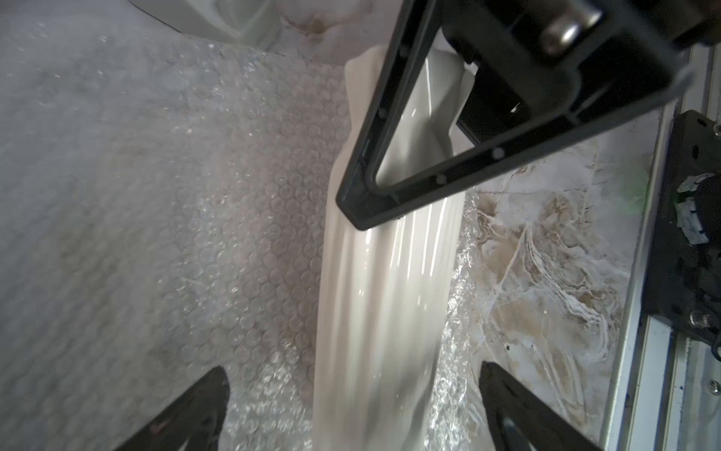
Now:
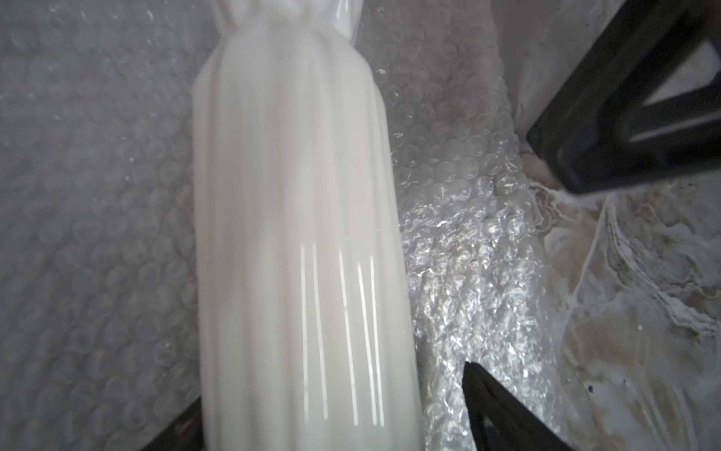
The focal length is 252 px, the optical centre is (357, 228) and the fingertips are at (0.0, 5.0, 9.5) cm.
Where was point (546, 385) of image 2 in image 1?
[476, 340]
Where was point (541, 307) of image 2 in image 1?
[477, 290]
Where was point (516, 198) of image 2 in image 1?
[467, 220]
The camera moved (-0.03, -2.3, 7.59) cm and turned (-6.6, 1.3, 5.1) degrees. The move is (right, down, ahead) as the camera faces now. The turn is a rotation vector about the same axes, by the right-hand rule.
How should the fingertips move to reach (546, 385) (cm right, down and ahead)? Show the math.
Same point in image 1: (476, 340)
Lens distortion: small
With the camera's turn undone = (476, 340) rotated by (6.6, -1.3, -5.1) degrees = (472, 296)
Parallax in y = 296 − 385 = -89 px
Pixels from centre = 296 − 228 = 68 px
Depth = (focal length × move down − pixels from centre × move ahead) / parallax = (252 × (-2.3) − 68 × 7.59) / (-89) = (-579.6 − 516.12) / (-89) = -1095.72 / (-89) = 12.3 cm
Right of the camera ≈ 9.3 cm
Down from the camera ≈ 7.1 cm
Offset = (right, down, depth) − fingertips = (9.3, 7.1, 12.3) − (0.0, 5.0, 9.5) = (9.3, 2.1, 2.8) cm
Would the fingertips close on that exact spot? no
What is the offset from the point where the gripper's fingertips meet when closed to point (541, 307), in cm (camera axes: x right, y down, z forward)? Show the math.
Same point in image 1: (477, 290)
Lens distortion: small
With the camera's turn undone = (477, 290) rotated by (6.6, -1.3, -5.1) degrees = (471, 249)
Parallax in x = 471 − 541 = -70 px
Pixels from centre = 471 − 357 = 114 px
Depth = (focal length × move right − pixels from centre × move ahead) / parallax = (252 × (-0.03) − 114 × 7.59) / (-70) = (-7.56 − 865.26) / (-70) = -872.82 / (-70) = 12.5 cm
Right of the camera ≈ 9.1 cm
Down from the camera ≈ 3.6 cm
Offset = (right, down, depth) − fingertips = (9.1, 3.6, 12.5) − (0.0, 5.0, 9.5) = (9.1, -1.4, 3.0) cm
Would the fingertips close on that exact spot? no
